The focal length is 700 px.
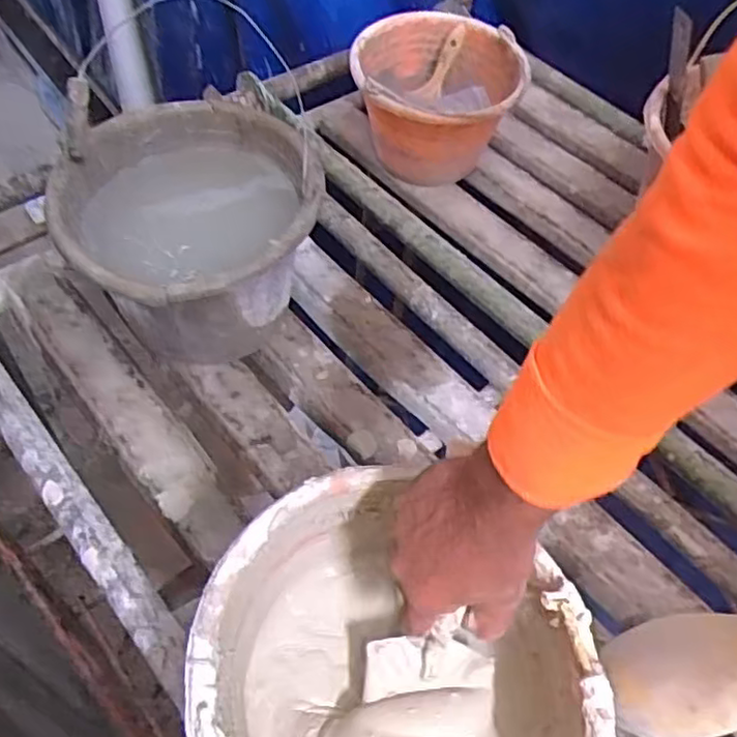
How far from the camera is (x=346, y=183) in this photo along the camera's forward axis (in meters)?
1.07

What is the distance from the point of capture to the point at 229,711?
1.598 ft

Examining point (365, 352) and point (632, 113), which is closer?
point (365, 352)

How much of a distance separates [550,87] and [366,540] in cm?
98.6

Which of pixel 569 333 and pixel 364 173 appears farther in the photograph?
pixel 364 173

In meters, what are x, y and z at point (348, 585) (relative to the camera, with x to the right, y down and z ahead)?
(-0.017, 0.185, 0.595)

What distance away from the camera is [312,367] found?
846 millimetres

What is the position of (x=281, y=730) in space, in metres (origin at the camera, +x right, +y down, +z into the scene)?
(-0.065, 0.268, 0.517)

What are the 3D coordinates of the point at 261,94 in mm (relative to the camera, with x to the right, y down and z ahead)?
(-183, -468, 1192)

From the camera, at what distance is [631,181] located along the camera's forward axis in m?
1.08

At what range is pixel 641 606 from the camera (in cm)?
69.4

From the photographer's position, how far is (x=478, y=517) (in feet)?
1.40

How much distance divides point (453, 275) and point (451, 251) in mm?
41

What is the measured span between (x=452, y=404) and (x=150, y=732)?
0.70m

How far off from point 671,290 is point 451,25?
35.57 inches

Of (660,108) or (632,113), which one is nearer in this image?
(660,108)

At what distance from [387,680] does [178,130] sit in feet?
2.14

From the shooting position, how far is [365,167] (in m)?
1.12

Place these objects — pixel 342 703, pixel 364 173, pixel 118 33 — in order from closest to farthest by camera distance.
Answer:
pixel 342 703 < pixel 364 173 < pixel 118 33

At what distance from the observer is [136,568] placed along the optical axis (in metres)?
0.69

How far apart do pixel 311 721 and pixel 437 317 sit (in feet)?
1.76

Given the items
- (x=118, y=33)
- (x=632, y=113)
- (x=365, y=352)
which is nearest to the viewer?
(x=365, y=352)

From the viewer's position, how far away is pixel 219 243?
2.694 feet
